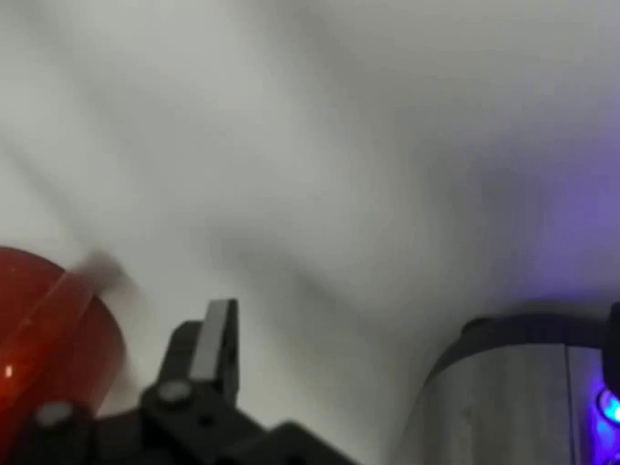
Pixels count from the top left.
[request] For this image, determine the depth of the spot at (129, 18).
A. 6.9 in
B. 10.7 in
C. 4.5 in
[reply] A
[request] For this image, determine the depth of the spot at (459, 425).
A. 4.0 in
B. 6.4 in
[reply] B
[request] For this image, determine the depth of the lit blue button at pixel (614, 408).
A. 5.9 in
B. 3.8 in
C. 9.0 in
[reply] A
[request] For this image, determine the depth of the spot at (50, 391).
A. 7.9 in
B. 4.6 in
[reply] A
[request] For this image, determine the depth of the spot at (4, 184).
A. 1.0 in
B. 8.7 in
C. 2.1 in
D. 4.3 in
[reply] B
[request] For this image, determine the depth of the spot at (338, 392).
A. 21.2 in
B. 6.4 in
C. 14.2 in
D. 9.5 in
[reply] D
